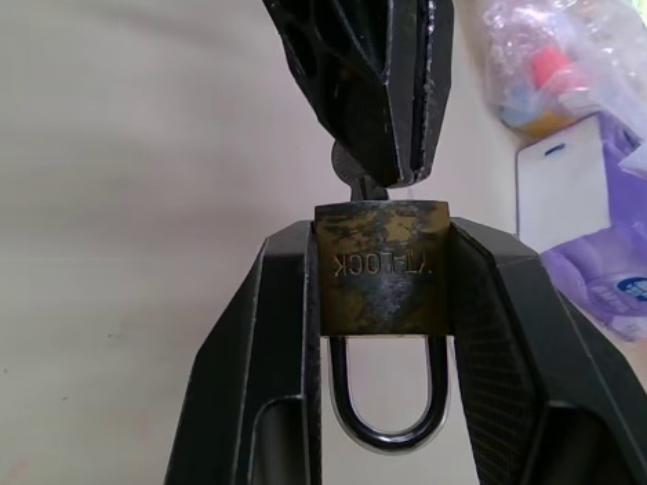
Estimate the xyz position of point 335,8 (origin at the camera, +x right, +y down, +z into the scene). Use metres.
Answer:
(0.002, -0.040, 0.091)

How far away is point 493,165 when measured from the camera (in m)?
0.366

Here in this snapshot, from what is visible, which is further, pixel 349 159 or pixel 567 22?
pixel 567 22

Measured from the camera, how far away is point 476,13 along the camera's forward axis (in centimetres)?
41.0

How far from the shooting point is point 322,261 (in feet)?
0.313

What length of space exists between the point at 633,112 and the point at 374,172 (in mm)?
293

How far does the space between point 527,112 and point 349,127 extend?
0.301 metres

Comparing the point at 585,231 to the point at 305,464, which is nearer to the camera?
the point at 305,464

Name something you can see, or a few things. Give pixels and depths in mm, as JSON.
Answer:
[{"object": "key", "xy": [353, 169], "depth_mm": 108}]

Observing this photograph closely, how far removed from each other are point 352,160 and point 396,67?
2.3 cm

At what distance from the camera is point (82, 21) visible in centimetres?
21.2

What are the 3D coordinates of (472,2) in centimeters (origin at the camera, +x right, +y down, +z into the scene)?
(11.5, -18.6, 41.7)

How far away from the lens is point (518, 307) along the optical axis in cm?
6.9

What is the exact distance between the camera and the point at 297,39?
10.2cm

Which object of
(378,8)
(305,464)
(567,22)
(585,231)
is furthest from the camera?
(567,22)

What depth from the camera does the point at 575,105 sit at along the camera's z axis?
0.349 meters

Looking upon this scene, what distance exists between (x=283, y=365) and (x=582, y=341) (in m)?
0.035

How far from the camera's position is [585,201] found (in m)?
0.319
